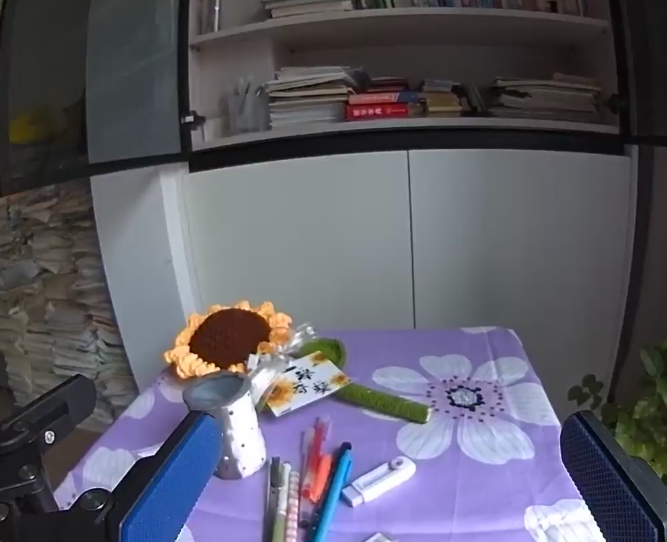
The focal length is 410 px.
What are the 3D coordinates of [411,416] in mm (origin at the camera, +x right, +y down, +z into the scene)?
(89, 170, 447)

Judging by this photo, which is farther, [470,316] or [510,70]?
[510,70]

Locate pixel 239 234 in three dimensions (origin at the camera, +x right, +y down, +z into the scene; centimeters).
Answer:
(-21.6, -8.5, 91.3)

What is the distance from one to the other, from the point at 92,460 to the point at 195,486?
449mm

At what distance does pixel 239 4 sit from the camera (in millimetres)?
833

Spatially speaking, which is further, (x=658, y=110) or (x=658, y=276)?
(x=658, y=276)

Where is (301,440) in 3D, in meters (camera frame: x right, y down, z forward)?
(-0.041, 0.194, 0.439)

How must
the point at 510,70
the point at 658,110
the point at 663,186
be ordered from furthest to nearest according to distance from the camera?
1. the point at 510,70
2. the point at 663,186
3. the point at 658,110

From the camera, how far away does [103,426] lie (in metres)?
1.221

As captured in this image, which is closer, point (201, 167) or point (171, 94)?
point (171, 94)

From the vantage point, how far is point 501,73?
3.240 ft

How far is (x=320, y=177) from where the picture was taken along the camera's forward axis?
0.846 m

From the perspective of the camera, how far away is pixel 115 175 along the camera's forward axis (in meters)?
0.856

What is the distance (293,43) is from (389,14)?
30.6 centimetres

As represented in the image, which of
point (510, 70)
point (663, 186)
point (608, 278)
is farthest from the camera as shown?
point (510, 70)

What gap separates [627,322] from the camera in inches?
32.20

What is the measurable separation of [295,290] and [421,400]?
1.637 feet

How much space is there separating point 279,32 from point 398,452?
2.977 ft

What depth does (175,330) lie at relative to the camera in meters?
0.944

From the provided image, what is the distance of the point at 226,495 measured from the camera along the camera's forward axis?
35.9 cm

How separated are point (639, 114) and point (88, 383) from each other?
1.018m

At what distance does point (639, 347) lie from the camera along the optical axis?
788 mm

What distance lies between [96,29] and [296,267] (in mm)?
832
